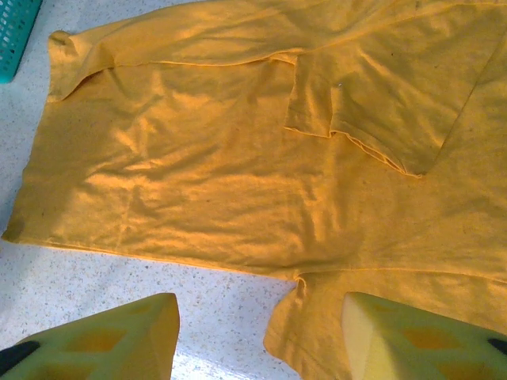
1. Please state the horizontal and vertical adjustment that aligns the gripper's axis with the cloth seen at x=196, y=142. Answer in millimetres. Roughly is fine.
Left: 72 mm, down: 37 mm.
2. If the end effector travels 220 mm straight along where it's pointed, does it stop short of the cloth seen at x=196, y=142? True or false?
True.
